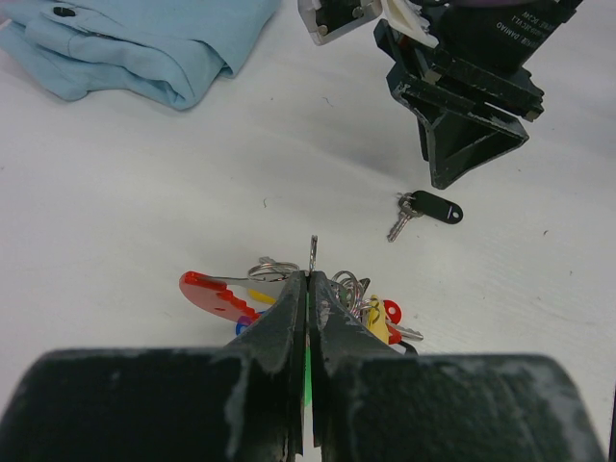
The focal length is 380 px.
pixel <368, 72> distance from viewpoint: 40.9 cm
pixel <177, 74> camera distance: 34.6 cm
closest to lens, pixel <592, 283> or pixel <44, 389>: pixel <44, 389>
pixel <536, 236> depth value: 32.6 cm
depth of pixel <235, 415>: 3.7 cm
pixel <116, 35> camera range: 35.6 cm
